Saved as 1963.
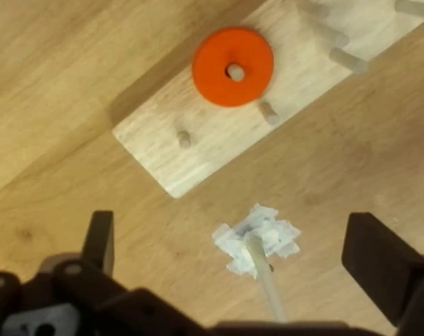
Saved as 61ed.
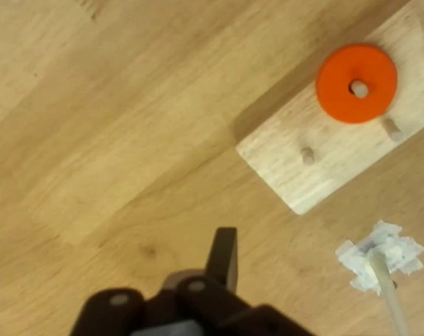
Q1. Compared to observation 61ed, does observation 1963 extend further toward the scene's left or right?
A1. Right.

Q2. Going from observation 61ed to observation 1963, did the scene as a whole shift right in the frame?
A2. No.

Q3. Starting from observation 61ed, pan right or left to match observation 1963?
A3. Right.

